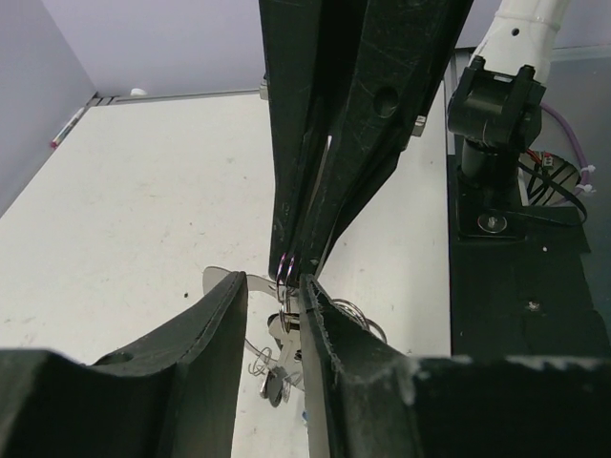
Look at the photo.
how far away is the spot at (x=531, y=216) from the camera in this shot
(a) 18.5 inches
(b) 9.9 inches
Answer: a
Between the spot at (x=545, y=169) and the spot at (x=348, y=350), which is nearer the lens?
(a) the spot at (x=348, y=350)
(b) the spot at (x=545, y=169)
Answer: a
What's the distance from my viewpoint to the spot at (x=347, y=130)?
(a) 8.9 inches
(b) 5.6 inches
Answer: b
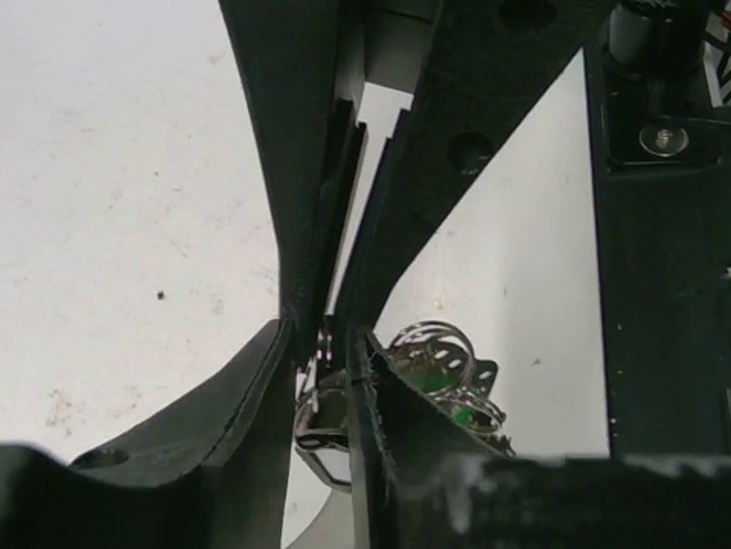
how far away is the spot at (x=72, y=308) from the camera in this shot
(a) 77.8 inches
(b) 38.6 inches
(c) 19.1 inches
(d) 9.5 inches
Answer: c
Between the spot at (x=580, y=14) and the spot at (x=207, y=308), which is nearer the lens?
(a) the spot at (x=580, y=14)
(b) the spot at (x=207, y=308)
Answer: a
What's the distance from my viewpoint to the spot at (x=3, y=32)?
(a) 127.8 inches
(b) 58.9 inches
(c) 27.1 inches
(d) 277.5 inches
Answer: c
